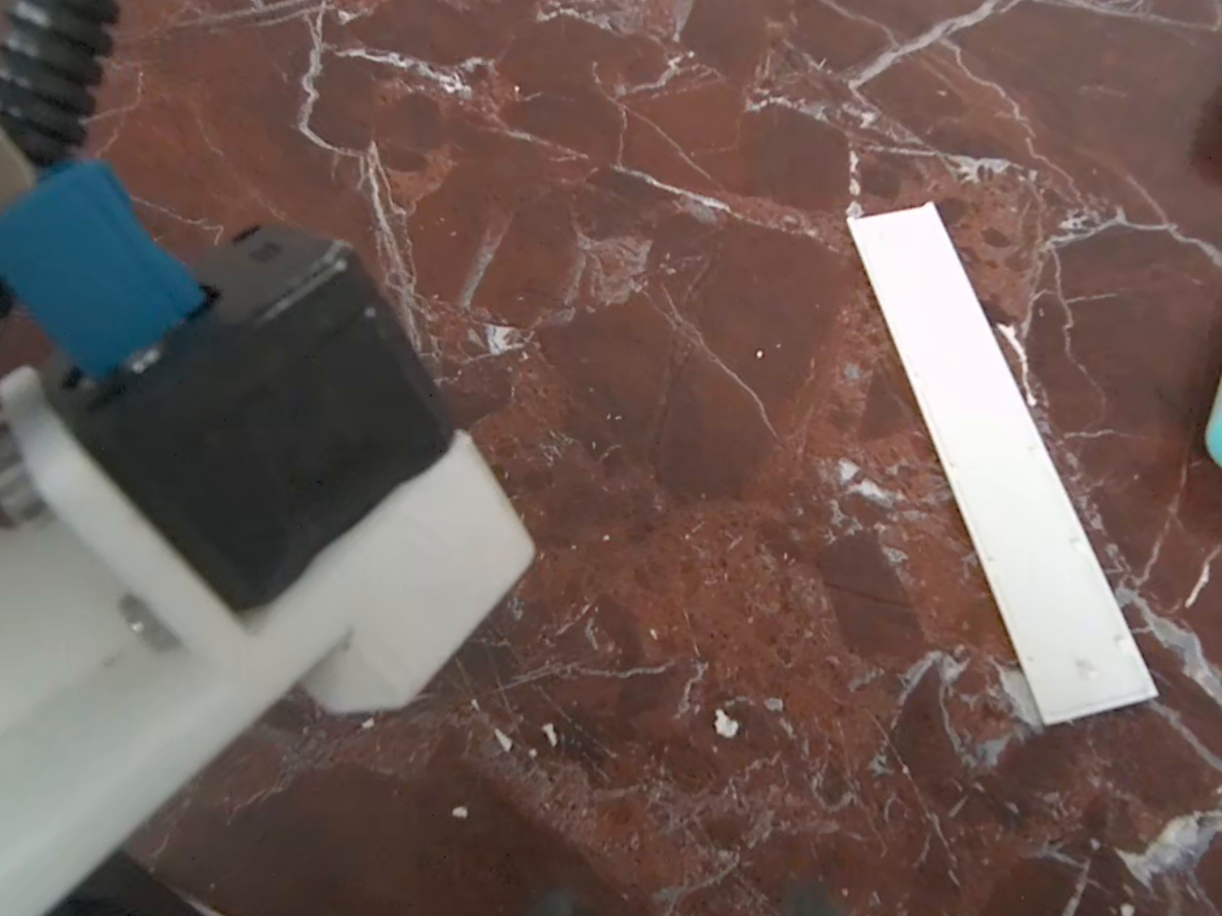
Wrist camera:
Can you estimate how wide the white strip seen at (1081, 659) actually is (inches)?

Approx. 1.1 inches

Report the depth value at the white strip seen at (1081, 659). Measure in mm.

Approx. 217 millimetres

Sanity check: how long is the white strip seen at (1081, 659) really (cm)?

Approx. 14.8 centimetres

